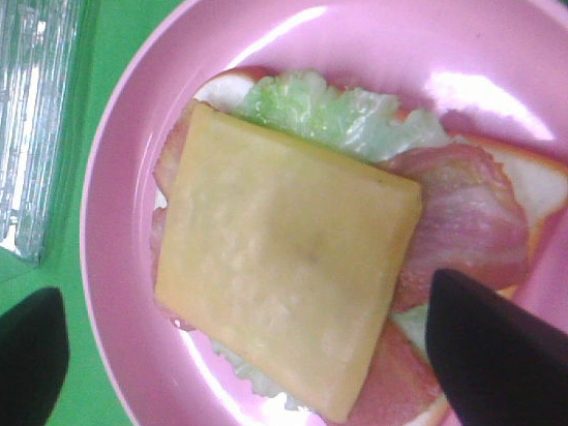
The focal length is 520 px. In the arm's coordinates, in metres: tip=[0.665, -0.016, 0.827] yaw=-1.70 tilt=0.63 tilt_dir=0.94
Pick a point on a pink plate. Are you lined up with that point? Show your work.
Pink plate: pixel (445, 30)
Going straight down, the gripper lands at: (324, 269)
Gap right in the image ≈ 0.031 m
Gap up in the image ≈ 0.074 m
Image right, in the arm's axes = (cos(yaw), sin(yaw)) = (cos(-1.70), sin(-1.70)) = (-0.129, -0.992)
Image up, in the arm's axes = (-sin(yaw), cos(yaw)) = (0.992, -0.129)
Move = gap right × image right + gap up × image up = 0.031 × (-0.129, -0.992) + 0.074 × (0.992, -0.129) = (0.069, -0.040) m
Target = tip + move = (0.665, -0.016) + (0.069, -0.040) = (0.734, -0.056) m
Length of the move = √(0.069² + (-0.040)²) = 0.080 m
Lined up (within 0.02 m)? 0.080 ≥ 0.02, so no
